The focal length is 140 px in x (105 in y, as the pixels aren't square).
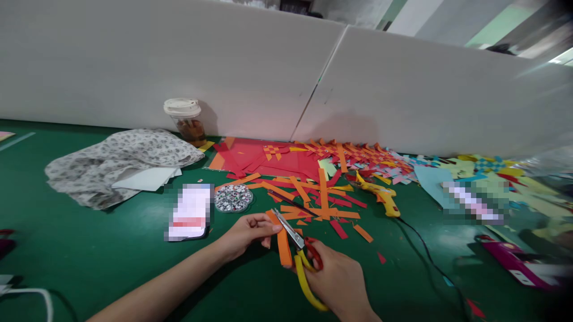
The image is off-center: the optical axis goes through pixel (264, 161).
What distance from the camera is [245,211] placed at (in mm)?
341

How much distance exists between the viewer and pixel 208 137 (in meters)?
0.553

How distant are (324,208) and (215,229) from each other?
10.89 inches

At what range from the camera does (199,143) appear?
50.5cm

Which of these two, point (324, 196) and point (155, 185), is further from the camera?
point (324, 196)

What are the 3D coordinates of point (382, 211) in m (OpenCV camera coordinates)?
(0.327, 0.184, 0.387)

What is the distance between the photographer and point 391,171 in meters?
0.520

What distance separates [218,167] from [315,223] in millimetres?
334

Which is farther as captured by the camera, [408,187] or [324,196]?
[408,187]

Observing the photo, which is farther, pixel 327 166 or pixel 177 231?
pixel 327 166

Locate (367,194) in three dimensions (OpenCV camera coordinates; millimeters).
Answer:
(313, 133, 426)

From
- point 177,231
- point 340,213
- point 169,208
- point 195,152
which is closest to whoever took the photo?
point 177,231

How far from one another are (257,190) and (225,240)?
6.92 inches

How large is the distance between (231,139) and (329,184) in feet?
1.345

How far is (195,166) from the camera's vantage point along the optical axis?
42.9cm

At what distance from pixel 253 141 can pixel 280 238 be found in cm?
43.7

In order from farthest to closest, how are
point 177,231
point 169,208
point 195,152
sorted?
1. point 195,152
2. point 169,208
3. point 177,231

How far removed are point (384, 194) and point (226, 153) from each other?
1.688 ft

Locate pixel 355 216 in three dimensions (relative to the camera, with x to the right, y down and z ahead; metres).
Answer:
(0.237, 0.188, 0.364)

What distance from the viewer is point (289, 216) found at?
34.4cm

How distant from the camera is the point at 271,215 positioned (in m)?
0.247

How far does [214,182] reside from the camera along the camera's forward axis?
0.396 m

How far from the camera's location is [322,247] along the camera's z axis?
24.1cm
